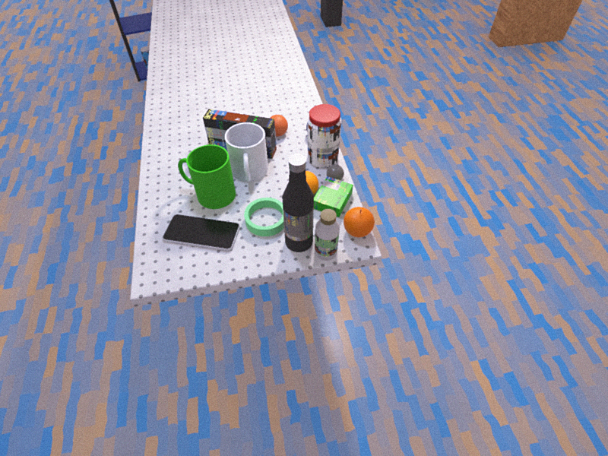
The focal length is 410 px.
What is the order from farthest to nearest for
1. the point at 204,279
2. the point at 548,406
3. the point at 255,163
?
the point at 548,406 > the point at 255,163 > the point at 204,279

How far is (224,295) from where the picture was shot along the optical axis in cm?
155.5

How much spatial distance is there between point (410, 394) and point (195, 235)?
2.952 ft

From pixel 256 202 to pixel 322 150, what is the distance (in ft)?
0.671

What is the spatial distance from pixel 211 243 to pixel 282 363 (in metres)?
0.691

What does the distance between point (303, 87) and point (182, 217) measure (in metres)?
0.593

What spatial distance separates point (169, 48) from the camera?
139.4 centimetres

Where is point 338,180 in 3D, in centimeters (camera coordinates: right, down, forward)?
(8.1, -11.1, 94.8)

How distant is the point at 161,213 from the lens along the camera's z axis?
36.36 inches

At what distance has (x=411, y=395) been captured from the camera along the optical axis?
51.98 inches

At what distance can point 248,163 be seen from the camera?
908 mm

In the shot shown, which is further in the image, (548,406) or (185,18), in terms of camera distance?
(185,18)

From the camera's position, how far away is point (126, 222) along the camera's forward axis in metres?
1.784

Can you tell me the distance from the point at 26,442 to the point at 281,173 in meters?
1.140

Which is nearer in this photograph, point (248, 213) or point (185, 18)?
point (248, 213)

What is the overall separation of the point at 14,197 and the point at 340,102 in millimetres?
1721

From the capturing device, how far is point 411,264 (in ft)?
5.374

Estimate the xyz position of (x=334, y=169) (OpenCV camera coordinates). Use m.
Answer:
(0.072, -0.136, 0.953)

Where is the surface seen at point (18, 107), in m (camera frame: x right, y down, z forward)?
(-1.628, -0.687, 2.322)

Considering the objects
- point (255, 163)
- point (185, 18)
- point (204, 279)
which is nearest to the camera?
point (204, 279)

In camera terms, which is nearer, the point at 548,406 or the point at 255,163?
the point at 255,163

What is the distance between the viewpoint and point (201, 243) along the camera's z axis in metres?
0.860

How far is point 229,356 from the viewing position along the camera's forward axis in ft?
4.605
